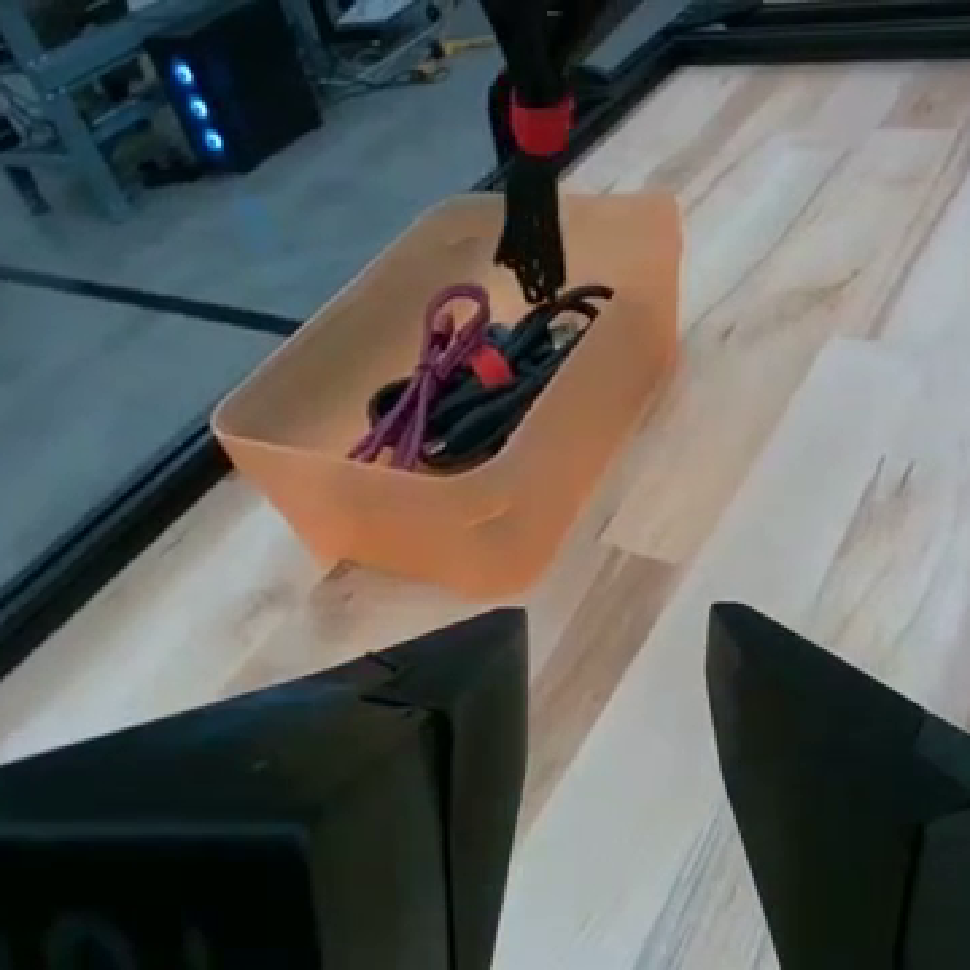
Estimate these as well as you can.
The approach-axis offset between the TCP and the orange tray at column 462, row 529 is 178 millimetres.
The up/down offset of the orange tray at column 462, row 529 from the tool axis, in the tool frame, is 57 millimetres down.
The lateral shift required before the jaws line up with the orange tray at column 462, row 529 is 35 millimetres left.
